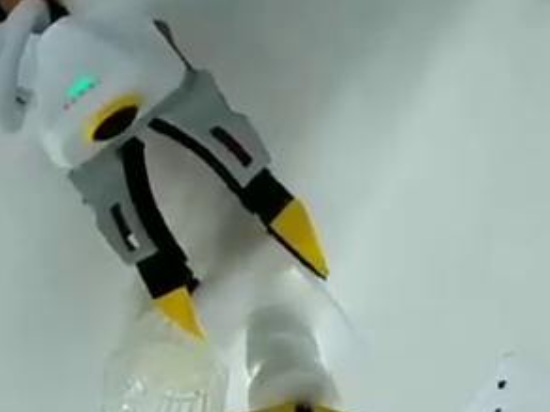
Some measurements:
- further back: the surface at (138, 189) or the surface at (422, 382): surface at (422, 382)
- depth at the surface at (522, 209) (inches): 12.3
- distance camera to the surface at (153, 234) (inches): 8.2
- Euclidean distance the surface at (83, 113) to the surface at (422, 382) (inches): 13.2
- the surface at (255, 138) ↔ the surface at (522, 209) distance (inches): 10.4
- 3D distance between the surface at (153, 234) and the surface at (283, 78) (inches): 6.3
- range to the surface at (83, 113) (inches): 5.5
